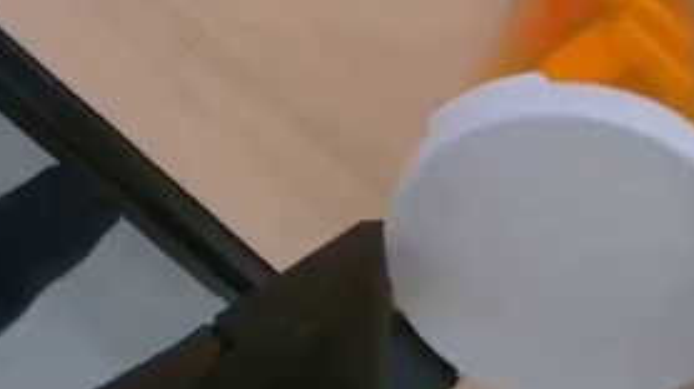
At what distance from the camera does the point at [248, 245] appear (centimeters)?
20.8
Give an estimate of the distance between the point at [3, 21] and the white cap at [572, 238]. Answer in centimeters.
14.9
I want to know how far the white cap at [572, 238] is from the camera. Answer in centimeters.
9.0
From where this photo was taken, how far away is the point at [522, 88] (centimeters)?
8.7
Where along the depth axis is the point at [565, 330], counting from the camera (centimeters)?
9.7
